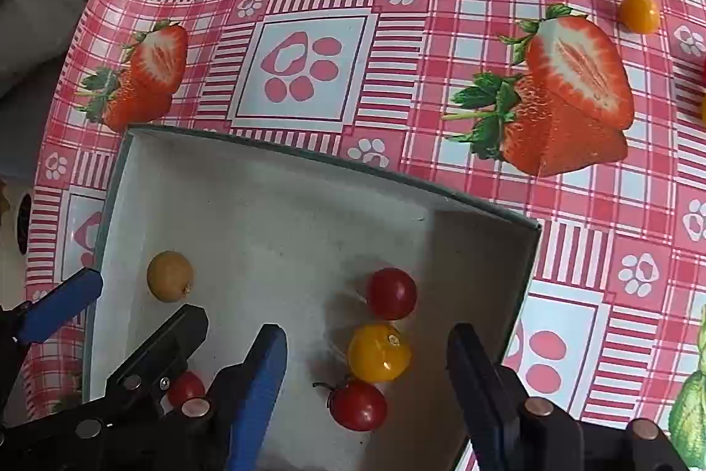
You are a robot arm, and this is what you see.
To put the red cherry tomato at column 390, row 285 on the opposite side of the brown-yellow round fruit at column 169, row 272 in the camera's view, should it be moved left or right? left
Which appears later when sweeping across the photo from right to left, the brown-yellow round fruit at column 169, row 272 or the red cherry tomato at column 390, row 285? the brown-yellow round fruit
